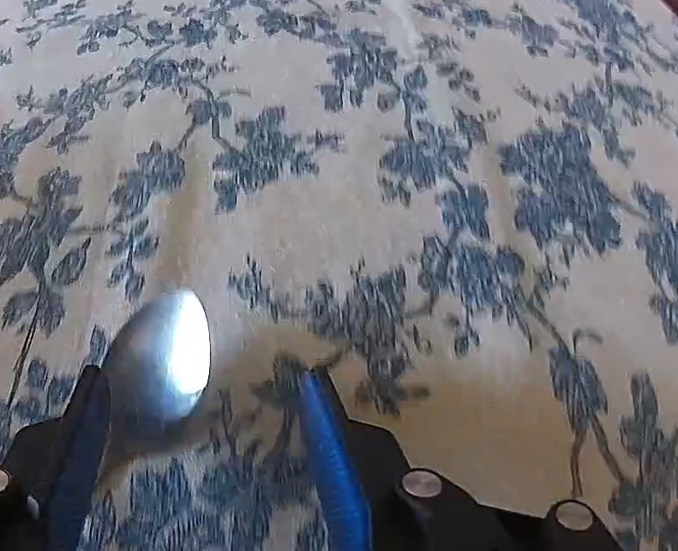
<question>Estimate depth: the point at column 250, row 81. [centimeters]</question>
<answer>21.0 centimeters.</answer>
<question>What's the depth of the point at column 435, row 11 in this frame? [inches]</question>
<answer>That's 10.2 inches.</answer>
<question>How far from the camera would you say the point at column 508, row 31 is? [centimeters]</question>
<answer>I'd say 25.3 centimeters.</answer>
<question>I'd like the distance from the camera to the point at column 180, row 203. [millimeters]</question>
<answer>Somewhere near 167 millimeters.</answer>
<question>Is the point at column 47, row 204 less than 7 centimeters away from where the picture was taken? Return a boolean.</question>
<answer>False</answer>
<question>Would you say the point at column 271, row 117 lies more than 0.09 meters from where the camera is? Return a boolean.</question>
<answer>True</answer>
